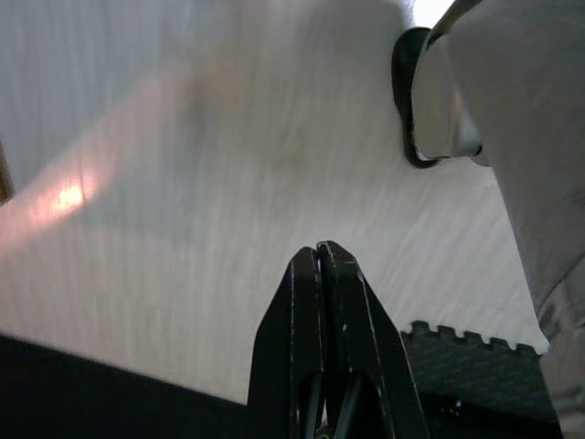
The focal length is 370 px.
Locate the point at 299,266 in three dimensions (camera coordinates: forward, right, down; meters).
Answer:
(0.087, 0.001, 0.011)

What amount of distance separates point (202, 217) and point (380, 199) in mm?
305

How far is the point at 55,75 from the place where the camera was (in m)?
0.54

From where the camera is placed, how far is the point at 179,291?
0.73m

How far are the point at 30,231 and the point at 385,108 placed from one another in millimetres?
682

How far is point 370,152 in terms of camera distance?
0.57 meters

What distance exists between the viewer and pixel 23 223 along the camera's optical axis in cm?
69.4

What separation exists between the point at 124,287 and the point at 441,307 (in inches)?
24.30

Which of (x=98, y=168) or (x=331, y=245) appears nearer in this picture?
(x=331, y=245)

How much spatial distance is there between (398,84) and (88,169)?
51.5 centimetres

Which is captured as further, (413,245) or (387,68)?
(413,245)

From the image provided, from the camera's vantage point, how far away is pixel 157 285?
73.1 centimetres

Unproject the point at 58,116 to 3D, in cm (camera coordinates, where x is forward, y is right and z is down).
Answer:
(57.5, -36.6, -15.9)

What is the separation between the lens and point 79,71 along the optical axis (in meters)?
0.54

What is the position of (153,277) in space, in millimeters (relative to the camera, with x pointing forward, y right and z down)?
(724, -275, 116)

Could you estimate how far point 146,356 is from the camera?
811 millimetres

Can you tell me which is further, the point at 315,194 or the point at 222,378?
the point at 222,378

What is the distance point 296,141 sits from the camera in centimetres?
56.8

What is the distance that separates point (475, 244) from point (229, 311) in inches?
18.70

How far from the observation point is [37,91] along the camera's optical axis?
0.56 m

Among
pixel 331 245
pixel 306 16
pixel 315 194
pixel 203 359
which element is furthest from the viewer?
pixel 203 359

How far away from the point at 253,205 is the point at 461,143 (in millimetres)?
425

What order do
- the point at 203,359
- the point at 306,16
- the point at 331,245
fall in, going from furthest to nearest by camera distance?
the point at 203,359, the point at 306,16, the point at 331,245
